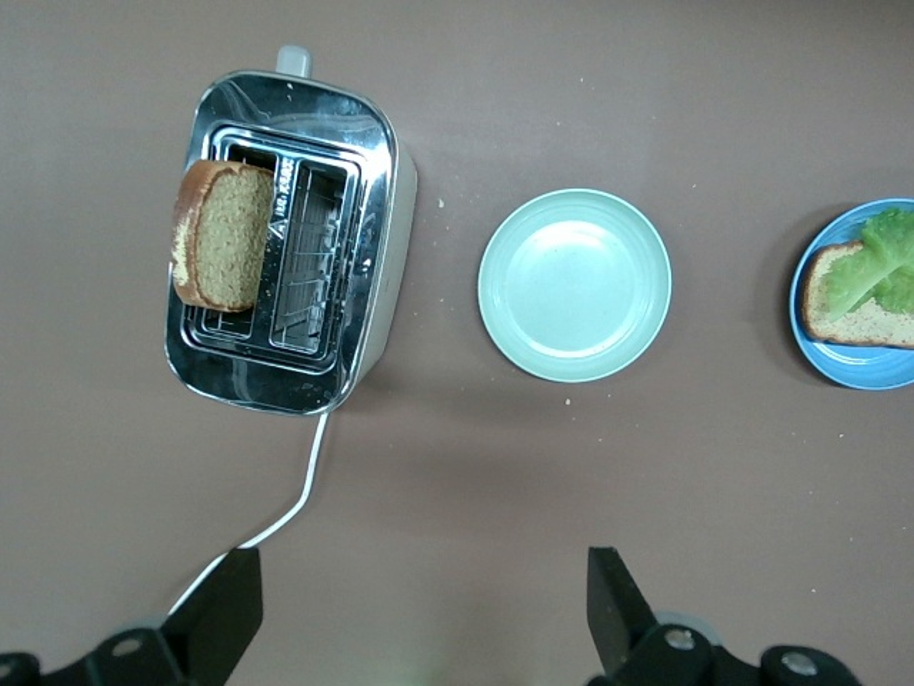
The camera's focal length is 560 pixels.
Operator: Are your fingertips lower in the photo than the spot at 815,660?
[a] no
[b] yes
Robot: a
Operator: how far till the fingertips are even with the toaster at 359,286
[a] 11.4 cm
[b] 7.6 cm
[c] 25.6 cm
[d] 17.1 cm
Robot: c
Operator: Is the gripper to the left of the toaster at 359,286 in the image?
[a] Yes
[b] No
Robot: b
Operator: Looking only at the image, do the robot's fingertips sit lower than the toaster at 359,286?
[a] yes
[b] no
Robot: a
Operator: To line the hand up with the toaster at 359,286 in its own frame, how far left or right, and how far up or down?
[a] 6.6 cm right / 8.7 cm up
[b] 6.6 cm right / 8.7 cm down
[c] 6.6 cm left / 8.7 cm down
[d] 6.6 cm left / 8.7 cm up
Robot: d
